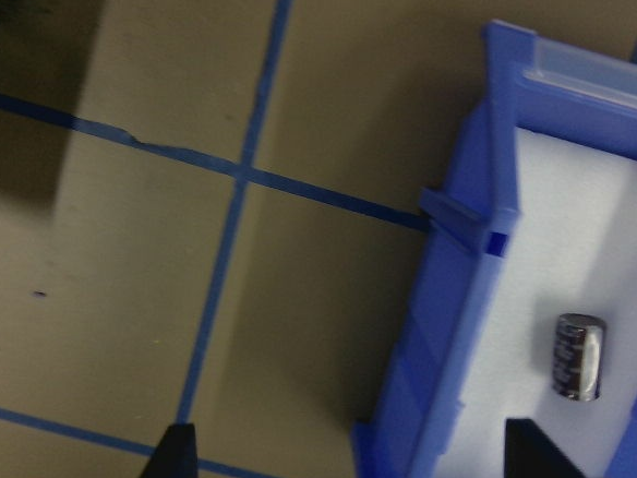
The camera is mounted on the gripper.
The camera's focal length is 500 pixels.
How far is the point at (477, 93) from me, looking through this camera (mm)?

350 millimeters

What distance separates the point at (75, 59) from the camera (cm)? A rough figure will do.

34 centimeters

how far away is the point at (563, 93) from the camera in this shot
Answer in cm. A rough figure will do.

28 centimeters

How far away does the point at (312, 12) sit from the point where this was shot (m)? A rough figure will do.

0.33 meters

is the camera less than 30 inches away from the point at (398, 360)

yes

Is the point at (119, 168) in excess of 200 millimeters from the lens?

yes

